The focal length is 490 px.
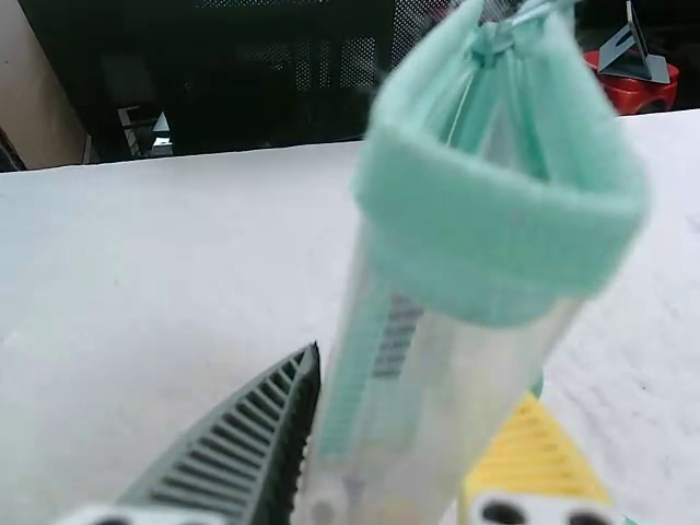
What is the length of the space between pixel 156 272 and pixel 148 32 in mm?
320

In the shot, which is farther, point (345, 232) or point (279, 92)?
point (279, 92)

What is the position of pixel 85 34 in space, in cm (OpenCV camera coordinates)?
(-74.7, -65.0, 139.7)

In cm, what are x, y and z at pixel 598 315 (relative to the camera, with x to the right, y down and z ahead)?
(16.5, 3.4, 33.0)

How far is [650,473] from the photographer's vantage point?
0.248 meters

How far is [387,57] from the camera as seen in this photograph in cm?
59.8

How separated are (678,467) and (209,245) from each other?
1.073 ft

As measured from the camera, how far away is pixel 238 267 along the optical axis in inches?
14.25

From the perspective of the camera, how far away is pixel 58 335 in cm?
31.3

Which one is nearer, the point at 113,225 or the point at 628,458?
the point at 628,458

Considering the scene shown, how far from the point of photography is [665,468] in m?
0.250

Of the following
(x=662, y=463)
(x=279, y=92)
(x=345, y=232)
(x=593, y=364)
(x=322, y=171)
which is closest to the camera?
(x=662, y=463)

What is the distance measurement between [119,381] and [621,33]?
1.733m

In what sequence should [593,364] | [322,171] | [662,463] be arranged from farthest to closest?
[322,171]
[593,364]
[662,463]

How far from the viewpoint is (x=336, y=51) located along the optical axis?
0.576 meters

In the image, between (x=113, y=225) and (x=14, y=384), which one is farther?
(x=113, y=225)

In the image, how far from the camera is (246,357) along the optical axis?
11.85 inches

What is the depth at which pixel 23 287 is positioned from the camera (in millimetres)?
344

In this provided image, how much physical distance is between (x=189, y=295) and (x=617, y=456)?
27.3 cm

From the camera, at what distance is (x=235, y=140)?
25.42 inches

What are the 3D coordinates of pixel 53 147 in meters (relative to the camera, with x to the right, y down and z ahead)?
(-0.661, -0.261, 1.102)

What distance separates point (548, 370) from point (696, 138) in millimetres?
387

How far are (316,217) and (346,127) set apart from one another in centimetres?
28.3
